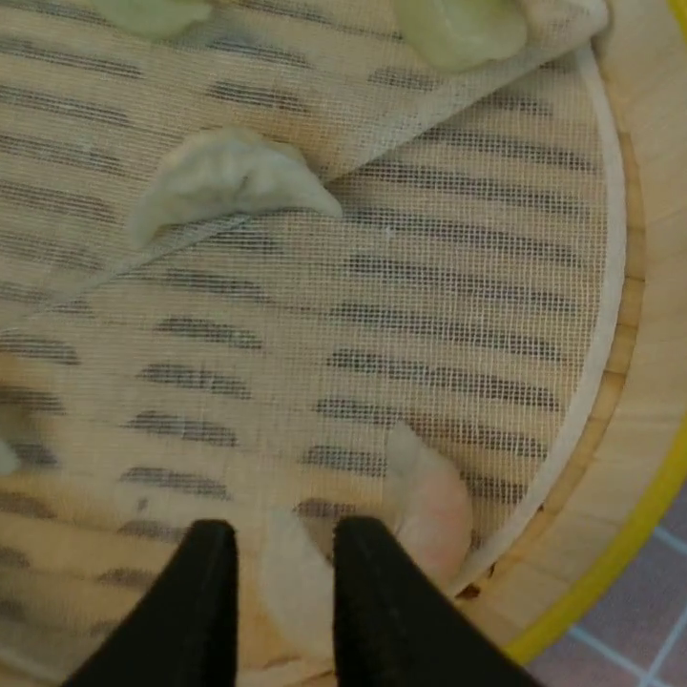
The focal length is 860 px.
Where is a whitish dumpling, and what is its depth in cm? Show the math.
Location: (229, 173)
Edge pixels: (220, 129), (233, 212)
Size in the image = √((233 - 220)² + (212 - 129)²) = 84 px
Physical size ≈ 2.5 cm
Distance = focal length · physical size / size in the image = 860 · 2.5 / 84 = 25.6 cm
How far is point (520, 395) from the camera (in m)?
0.246
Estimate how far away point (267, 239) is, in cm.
24.9
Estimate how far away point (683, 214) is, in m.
0.234
